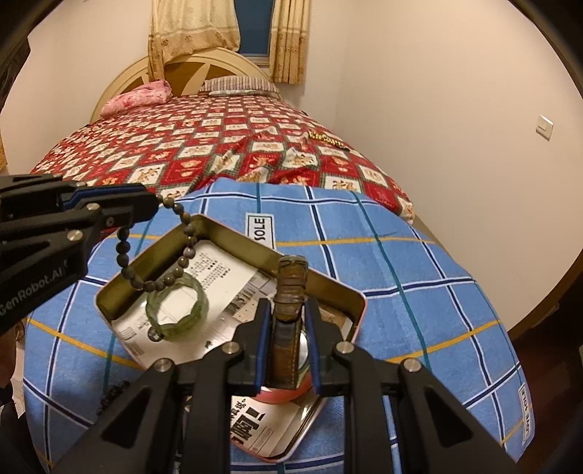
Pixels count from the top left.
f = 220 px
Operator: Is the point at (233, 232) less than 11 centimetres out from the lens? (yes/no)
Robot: No.
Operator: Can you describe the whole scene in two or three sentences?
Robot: A box with a pale lining and a few items in it sits on a blue plaid cloth, with black grippers reaching in from the left and from below. Behind it is a bed with a red and white patterned cover and a curved wooden headboard. Plain pale walls and beige curtains fill the background.
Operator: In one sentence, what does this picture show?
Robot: Black robot grippers work around an open box of small items on a blue checked cloth, with one holding a beaded bracelet and another gripping a dark brown object.
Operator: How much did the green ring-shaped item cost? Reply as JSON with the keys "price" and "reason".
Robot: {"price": null, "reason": "The photo doesn't show what it cost."}
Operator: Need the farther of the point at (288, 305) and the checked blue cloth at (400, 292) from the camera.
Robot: The checked blue cloth.
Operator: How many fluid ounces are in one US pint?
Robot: 16 US fluid ounces
